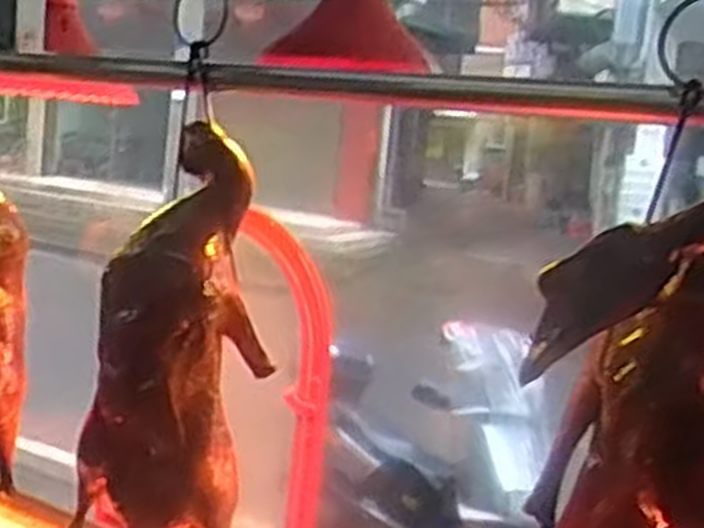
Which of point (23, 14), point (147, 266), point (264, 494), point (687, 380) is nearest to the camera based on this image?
point (687, 380)

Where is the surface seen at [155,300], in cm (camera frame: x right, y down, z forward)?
(-15.3, 2.9, 78.7)

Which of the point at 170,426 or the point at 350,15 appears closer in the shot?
the point at 170,426

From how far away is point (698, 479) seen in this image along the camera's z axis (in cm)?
61.0

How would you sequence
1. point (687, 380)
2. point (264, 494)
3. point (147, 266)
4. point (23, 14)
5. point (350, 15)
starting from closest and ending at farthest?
point (687, 380), point (147, 266), point (350, 15), point (23, 14), point (264, 494)

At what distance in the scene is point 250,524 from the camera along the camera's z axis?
1.537m

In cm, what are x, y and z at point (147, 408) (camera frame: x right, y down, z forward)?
(-16.2, 11.5, 80.3)

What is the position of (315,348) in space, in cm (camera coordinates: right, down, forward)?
(-4.4, 10.2, 122.6)

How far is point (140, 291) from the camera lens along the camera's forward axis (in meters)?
0.790

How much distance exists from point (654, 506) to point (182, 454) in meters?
0.360

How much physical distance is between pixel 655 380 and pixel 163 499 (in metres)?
0.399

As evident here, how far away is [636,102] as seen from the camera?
2.179 feet

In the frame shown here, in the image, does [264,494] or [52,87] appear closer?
[52,87]

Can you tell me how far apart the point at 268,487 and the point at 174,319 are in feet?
2.611

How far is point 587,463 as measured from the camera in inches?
26.35

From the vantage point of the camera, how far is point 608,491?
635 mm

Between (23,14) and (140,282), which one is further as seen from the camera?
(23,14)

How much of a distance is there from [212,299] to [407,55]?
10.36 inches

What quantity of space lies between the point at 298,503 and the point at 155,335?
515 millimetres

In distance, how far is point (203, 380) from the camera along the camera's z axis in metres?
0.792

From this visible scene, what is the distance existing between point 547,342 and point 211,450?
1.051 ft

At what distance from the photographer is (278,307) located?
1.267m

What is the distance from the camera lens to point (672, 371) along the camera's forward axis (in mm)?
614
